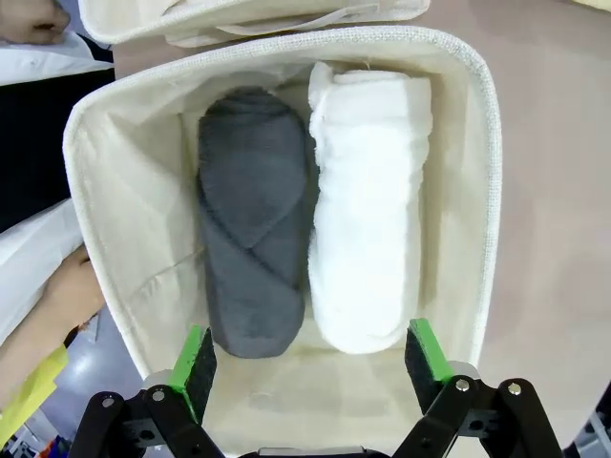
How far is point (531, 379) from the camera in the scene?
0.340 metres

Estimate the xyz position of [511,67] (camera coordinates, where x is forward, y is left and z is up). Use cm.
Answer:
(22.5, -17.0, 13.8)

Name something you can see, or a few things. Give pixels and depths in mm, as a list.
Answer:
- white towel (368, 209): 208 mm
- dark grey towel (253, 220): 233 mm

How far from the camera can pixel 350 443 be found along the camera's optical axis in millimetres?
243

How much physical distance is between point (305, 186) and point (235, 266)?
2.94 inches

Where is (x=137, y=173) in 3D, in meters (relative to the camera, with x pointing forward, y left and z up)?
(0.214, 0.113, 0.042)

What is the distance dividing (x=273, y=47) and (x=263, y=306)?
0.585 ft

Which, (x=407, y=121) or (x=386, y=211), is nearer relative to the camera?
(x=407, y=121)

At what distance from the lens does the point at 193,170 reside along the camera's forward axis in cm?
28.1

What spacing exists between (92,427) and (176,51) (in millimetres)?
283

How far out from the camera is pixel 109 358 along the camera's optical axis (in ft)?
5.159

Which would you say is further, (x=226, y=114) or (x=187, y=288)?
(x=187, y=288)

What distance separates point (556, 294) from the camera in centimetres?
29.4

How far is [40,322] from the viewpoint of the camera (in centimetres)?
30.7

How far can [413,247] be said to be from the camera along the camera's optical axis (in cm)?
22.6

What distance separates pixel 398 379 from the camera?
0.994ft

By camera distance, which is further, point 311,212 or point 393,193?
point 311,212

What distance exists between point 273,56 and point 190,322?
0.223 metres
